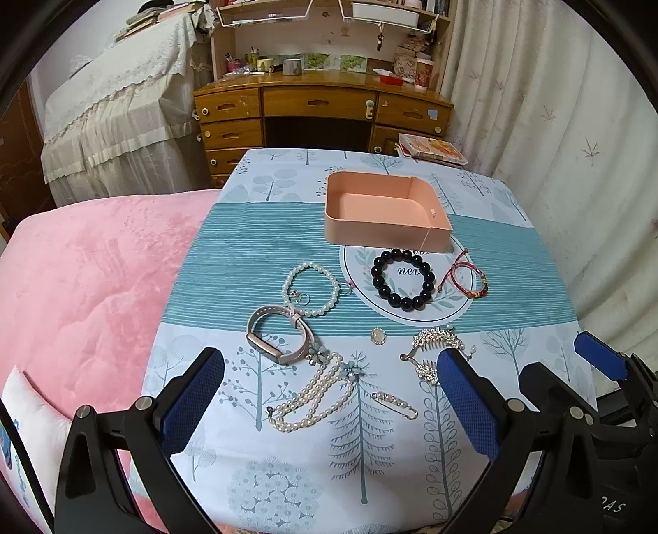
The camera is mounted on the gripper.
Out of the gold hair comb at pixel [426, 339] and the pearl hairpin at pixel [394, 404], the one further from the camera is the gold hair comb.
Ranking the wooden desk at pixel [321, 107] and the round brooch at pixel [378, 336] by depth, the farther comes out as the wooden desk.
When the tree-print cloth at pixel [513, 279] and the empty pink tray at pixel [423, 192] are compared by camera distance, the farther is the empty pink tray.
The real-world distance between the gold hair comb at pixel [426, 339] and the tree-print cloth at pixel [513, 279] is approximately 211 mm.
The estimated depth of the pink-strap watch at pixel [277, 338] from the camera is 269 mm.
